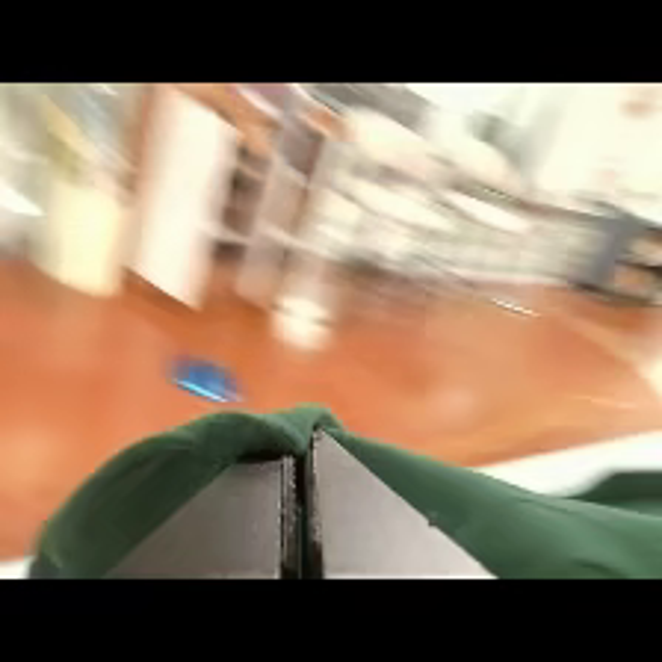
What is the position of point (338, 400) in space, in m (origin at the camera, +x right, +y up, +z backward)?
(0.056, -0.108, -1.328)

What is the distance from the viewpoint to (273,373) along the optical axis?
1332 mm

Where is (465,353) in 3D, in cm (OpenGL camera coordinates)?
(38.6, -2.6, -174.9)

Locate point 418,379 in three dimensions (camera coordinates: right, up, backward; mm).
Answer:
(236, -80, -1529)

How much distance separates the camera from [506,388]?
1648 mm

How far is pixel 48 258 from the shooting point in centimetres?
142.2

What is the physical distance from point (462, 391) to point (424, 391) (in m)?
0.115

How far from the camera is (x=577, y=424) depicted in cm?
160.2

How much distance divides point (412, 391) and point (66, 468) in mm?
763

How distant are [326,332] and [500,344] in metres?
0.568

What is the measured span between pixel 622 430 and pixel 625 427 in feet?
0.078

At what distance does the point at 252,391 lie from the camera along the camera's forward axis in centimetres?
124.7

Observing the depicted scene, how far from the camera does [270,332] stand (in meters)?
1.469

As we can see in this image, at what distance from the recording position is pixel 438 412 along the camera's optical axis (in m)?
1.430

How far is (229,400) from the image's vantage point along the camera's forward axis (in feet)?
3.916

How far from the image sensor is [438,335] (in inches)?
70.43

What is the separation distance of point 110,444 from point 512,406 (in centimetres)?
93.4
